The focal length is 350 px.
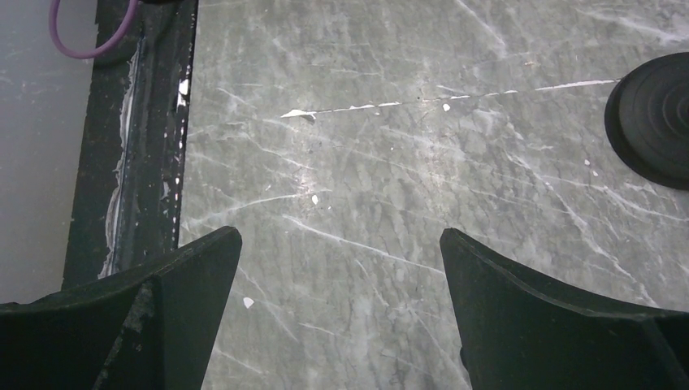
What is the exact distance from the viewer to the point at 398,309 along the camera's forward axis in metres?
0.283

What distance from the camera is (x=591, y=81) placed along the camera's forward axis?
11.65 inches

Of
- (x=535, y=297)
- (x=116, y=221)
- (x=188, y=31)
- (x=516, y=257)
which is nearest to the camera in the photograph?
(x=535, y=297)

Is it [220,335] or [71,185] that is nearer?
[220,335]

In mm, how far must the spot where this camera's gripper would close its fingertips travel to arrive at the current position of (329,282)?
159

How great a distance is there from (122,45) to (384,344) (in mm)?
417

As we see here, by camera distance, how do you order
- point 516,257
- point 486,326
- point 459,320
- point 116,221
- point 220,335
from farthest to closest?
point 116,221 → point 220,335 → point 516,257 → point 459,320 → point 486,326

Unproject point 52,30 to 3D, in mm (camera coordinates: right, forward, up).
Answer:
(-351, 410, 191)

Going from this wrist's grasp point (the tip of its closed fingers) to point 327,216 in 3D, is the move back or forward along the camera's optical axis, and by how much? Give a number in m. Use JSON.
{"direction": "forward", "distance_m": 0.161}

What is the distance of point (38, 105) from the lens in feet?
1.288

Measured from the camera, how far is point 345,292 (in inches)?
11.55

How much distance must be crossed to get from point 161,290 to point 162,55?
372 millimetres

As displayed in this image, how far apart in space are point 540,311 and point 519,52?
1.002 ft

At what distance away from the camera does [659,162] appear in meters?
0.262

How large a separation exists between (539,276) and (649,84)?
0.280m

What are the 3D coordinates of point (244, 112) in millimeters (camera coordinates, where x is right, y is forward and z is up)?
(-105, 349, 80)

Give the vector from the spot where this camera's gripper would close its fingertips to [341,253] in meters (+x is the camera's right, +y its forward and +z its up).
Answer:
(-0.002, 0.152, -0.033)

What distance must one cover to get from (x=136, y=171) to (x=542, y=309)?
383mm

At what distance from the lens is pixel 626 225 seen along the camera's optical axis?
26.8 cm

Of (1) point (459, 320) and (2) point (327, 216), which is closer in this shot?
(1) point (459, 320)

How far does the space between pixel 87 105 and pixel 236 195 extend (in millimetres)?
211

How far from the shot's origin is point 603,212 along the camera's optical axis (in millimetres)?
272

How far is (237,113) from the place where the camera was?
0.350m

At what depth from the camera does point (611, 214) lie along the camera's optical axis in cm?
27.1

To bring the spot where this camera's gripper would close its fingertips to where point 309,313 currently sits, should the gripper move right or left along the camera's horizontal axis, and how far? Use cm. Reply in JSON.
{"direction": "left", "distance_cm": 2.9}

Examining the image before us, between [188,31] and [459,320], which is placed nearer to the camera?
[459,320]

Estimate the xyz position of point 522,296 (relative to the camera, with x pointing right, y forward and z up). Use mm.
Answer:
(39, 80, -23)
